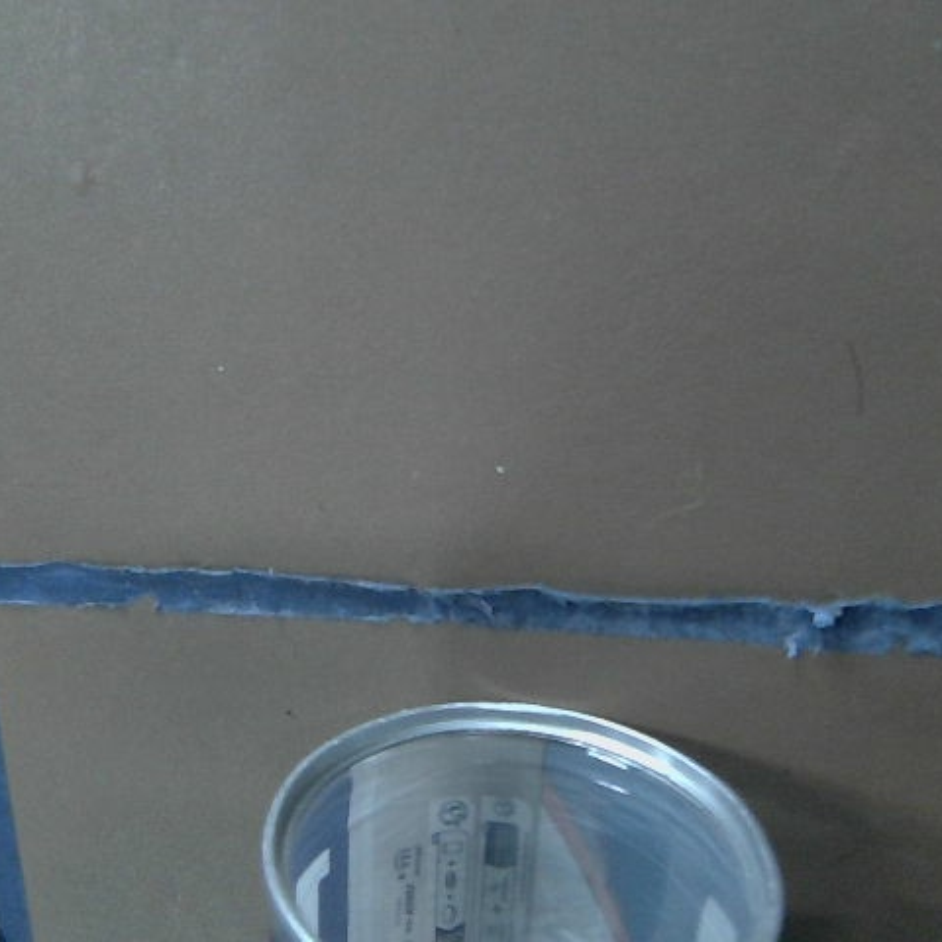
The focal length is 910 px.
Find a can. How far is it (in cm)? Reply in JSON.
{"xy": [452, 823], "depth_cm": 16.7}
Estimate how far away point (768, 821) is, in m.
0.166
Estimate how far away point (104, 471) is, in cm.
18.2
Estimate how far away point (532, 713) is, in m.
0.168
